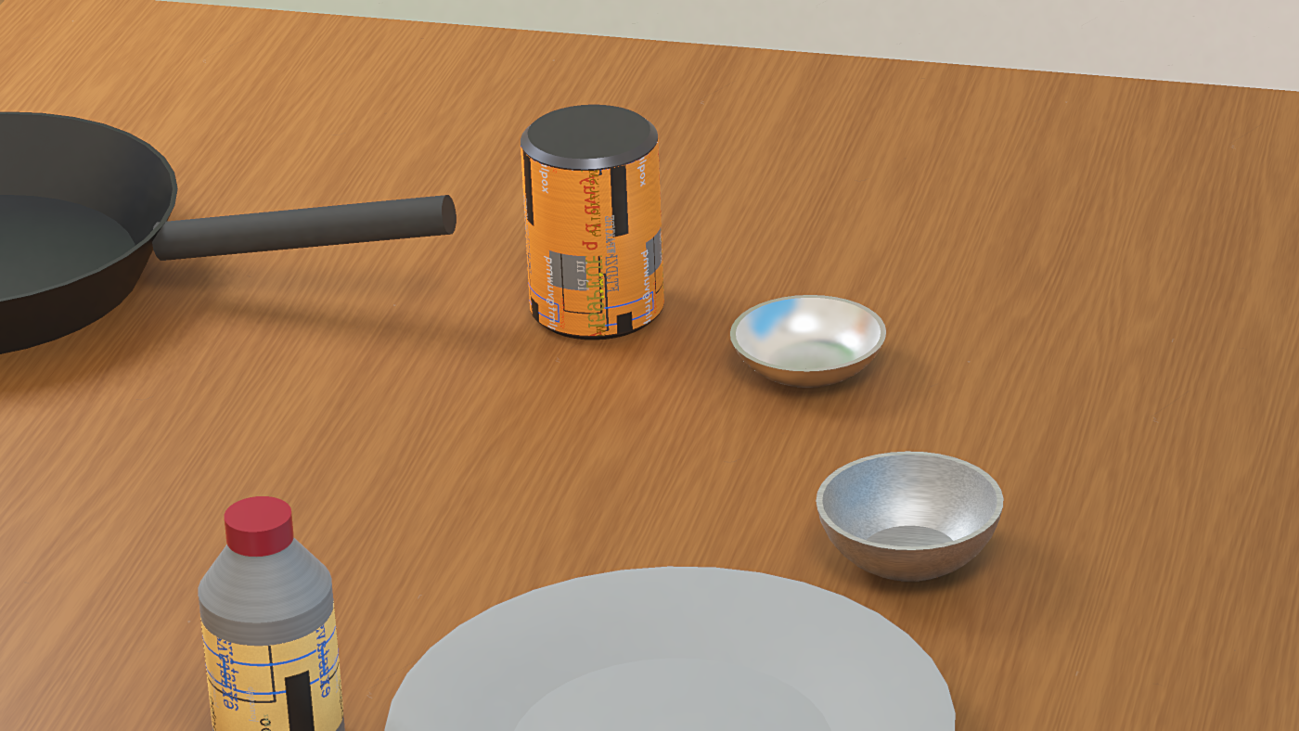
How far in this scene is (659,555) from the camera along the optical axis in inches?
74.39

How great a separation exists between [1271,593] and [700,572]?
275 millimetres

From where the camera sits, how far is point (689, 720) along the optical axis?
5.771ft

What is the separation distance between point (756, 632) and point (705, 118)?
57.4 centimetres

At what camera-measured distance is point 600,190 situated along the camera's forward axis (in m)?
2.03

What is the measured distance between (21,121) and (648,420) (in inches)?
18.61

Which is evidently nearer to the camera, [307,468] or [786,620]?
[786,620]

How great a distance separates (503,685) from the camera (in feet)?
5.84

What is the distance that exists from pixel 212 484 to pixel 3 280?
261 mm

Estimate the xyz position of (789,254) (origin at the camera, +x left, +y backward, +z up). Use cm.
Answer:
(-7.9, -215.8, 6.2)

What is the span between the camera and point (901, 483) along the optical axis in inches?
74.91

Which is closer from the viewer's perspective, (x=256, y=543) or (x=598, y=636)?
(x=256, y=543)

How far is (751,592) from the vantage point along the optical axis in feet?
5.99

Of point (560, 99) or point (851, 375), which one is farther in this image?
point (560, 99)

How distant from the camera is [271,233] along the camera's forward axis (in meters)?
2.09

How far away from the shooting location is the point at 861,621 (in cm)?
179.9

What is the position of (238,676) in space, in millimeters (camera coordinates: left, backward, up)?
(183, -1709, -139)
